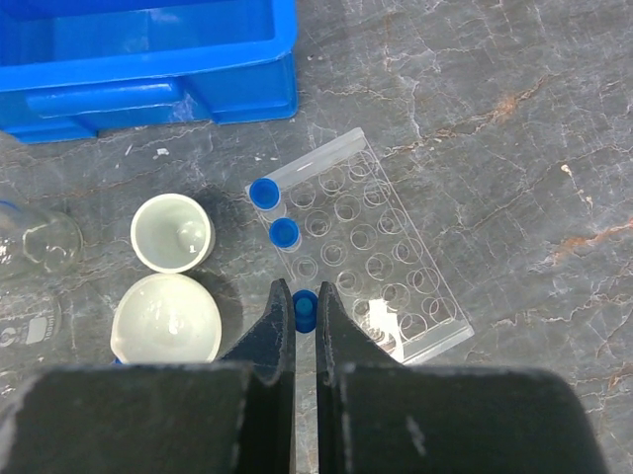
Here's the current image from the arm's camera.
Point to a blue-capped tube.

(305,314)

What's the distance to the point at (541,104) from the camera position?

Roughly 255 millimeters.

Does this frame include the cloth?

No.

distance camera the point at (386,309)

Roughly 246 millimeters.

